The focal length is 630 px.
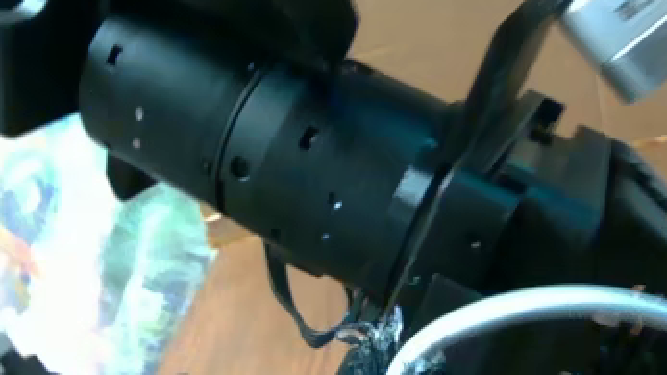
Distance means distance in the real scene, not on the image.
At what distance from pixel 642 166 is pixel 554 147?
3.0 cm

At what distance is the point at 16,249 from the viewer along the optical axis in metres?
0.99

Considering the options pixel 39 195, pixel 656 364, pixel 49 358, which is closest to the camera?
pixel 656 364

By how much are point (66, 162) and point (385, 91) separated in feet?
2.89

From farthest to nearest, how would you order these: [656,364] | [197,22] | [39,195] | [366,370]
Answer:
[39,195] > [197,22] > [656,364] > [366,370]

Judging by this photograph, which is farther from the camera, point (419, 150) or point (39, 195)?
point (39, 195)

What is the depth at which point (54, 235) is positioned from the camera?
0.98 meters

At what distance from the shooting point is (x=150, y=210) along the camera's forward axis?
95.7cm

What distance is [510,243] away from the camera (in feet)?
0.39

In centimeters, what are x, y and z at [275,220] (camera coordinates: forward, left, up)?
(15.5, 1.4, -0.8)

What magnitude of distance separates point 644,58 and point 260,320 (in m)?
0.63

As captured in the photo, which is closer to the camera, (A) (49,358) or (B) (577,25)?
(B) (577,25)

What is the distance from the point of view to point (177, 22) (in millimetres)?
161

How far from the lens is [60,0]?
16.1 cm

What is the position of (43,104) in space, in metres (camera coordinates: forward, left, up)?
(0.170, 0.076, 0.022)

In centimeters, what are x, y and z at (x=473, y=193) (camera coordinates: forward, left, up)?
(11.4, -2.6, -0.1)

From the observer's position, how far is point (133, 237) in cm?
97.2

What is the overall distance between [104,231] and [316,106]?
892 mm

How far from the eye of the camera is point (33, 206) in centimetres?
96.5

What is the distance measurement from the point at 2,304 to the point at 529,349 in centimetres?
106.3

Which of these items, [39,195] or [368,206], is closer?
[368,206]

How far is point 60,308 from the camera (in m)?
1.02
